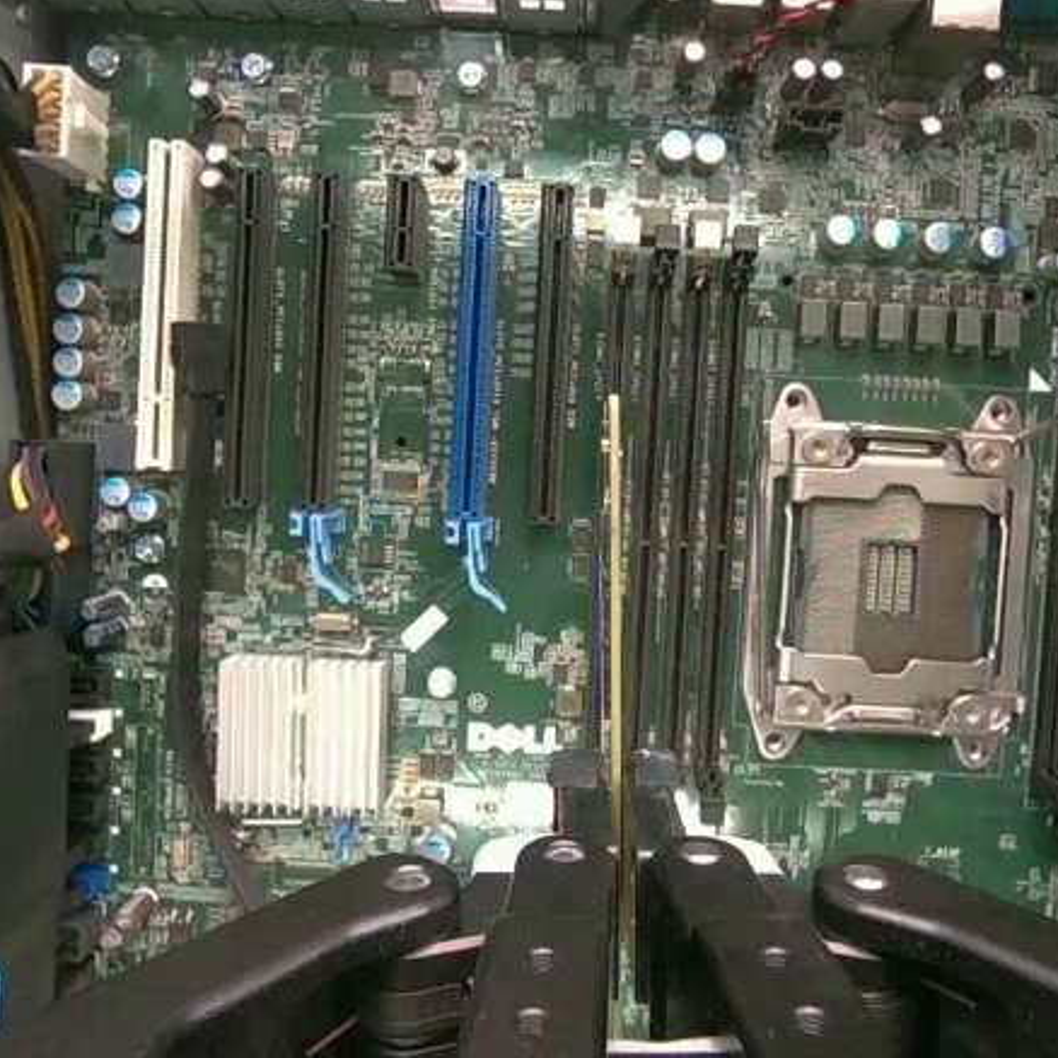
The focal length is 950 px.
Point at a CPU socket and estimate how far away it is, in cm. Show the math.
Pixel: (892, 527)
Edges: (881, 733), (895, 429)
Size in pixels = sqrt((895 - 881)**2 + (733 - 429)**2) = 304 px
True size ~ 8.3 cm
Distance from the camera = focal length * true size / size in pixels = 950 * 8.3 / 304 = 25.9 cm
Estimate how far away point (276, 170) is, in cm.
25.8
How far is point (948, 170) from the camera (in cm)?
25.8
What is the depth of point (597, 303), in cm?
25.9
